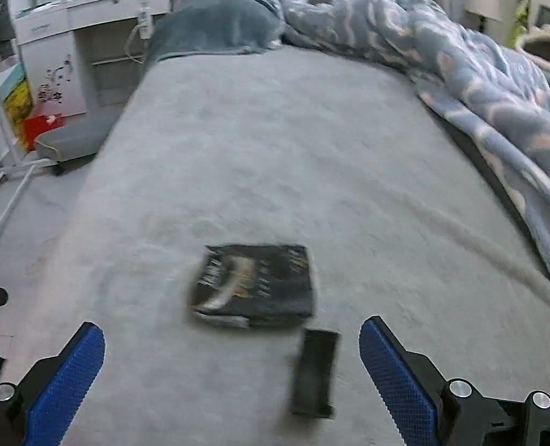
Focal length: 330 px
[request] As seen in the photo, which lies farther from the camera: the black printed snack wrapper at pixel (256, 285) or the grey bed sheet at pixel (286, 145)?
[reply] The grey bed sheet is further away.
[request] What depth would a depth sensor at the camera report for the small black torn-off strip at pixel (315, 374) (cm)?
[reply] Around 16.0 cm.
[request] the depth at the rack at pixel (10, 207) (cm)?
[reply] The rack at pixel (10, 207) sits about 90.3 cm away.
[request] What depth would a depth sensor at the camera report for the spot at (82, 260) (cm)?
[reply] It's 23.0 cm away.
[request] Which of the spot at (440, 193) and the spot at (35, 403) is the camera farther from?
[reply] The spot at (440, 193) sits farther back.
